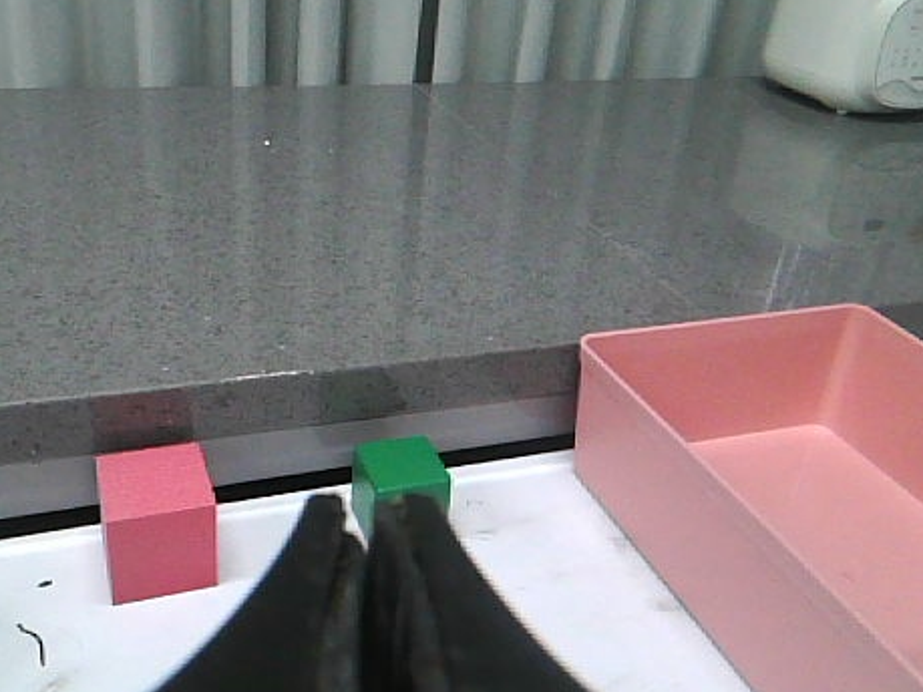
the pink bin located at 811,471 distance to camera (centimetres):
70.9
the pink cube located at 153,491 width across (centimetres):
6.0
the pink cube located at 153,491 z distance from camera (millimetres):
546
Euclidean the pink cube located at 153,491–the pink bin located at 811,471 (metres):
0.463
